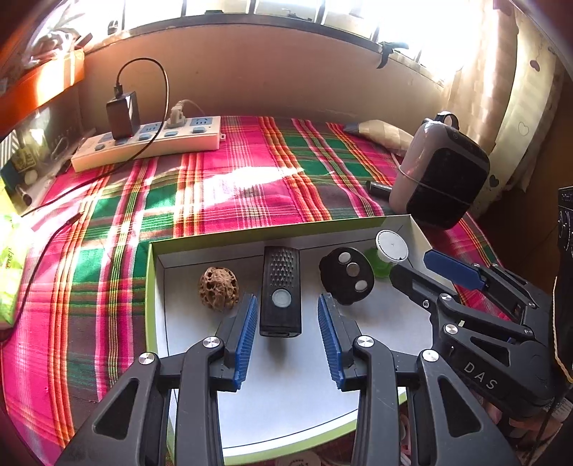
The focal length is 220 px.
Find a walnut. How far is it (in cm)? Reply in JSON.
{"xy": [217, 284], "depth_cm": 13.5}
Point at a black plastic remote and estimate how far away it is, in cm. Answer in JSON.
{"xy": [281, 319], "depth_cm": 13.4}
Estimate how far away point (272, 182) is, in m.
0.25
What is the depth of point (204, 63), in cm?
31.0
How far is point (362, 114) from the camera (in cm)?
46.4
